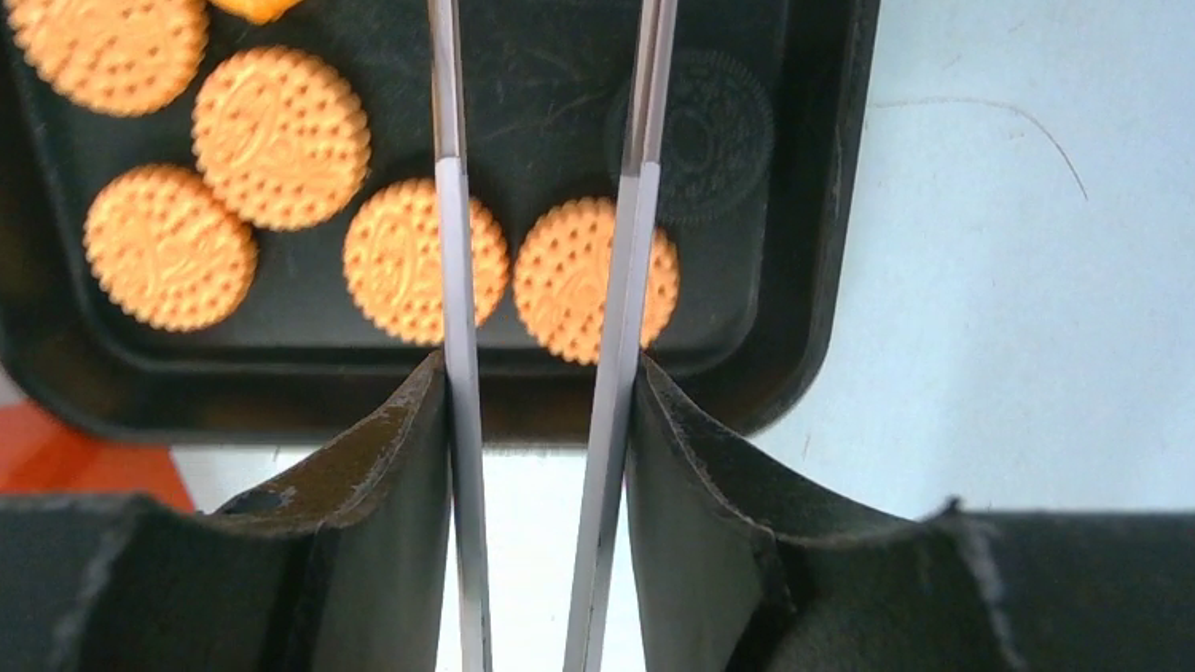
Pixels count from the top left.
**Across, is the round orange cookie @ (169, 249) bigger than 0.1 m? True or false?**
False.

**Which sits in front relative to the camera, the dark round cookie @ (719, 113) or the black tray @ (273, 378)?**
The dark round cookie.

